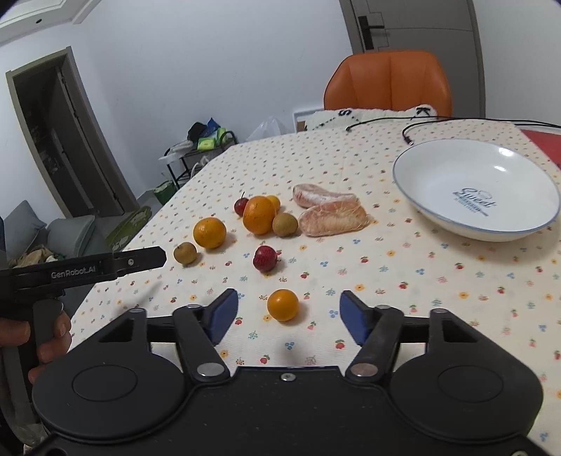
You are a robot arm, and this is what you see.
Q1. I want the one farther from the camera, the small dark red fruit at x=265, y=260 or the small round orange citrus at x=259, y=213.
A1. The small round orange citrus

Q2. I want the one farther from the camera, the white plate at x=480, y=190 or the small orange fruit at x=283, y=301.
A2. The white plate

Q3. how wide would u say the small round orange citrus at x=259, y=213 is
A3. 3.4cm

